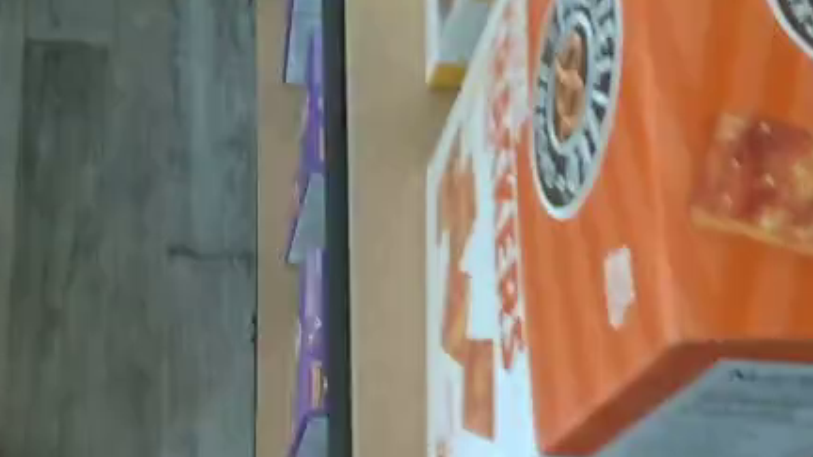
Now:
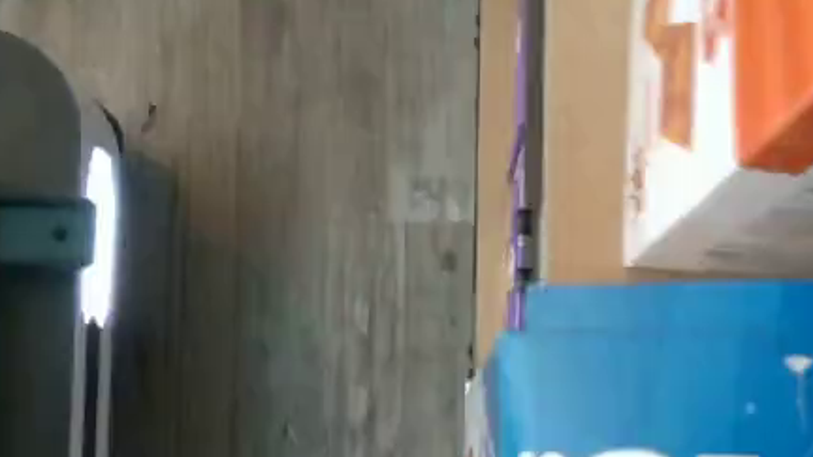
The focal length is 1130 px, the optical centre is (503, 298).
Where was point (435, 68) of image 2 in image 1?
[211, 366]
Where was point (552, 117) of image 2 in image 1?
[363, 416]
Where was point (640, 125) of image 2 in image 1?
[443, 419]
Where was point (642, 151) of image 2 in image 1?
[445, 442]
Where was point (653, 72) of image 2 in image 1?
[454, 375]
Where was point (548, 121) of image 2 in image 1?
[359, 419]
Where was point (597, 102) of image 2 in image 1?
[402, 401]
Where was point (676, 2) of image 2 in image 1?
[474, 322]
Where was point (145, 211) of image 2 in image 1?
out of view
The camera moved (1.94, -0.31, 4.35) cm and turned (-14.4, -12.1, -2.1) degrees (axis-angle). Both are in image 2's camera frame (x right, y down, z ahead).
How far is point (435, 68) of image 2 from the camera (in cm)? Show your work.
Same point in image 1: (211, 366)
Lens distortion: small
With the camera's turn undone = (211, 366) rotated by (14.4, 12.1, 2.1) degrees = (457, 74)
Parallax in x = 457 - 435 = 22 px
Pixels from centre = 457 - 503 = -46 px
Depth = (focal length * move right - pixels from centre * move ahead) / parallax = (1130 * 1.94 - (-46) * 4.35) / 22 = (2192.2 - (-200.1)) / 22 = 2392.3 / 22 = 108.7 cm
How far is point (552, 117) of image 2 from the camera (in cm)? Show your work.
Same point in image 1: (363, 416)
Lens distortion: small
With the camera's turn undone = (363, 416) rotated by (14.4, 12.1, 2.1) degrees = (605, 129)
Parallax in x = 605 - 552 = 53 px
Pixels from centre = 605 - 503 = 102 px
Depth = (focal length * move right - pixels from centre * move ahead) / parallax = (1130 * 1.94 - 102 * 4.35) / 53 = (2192.2 - 443.7) / 53 = 1748.5 / 53 = 33.0 cm
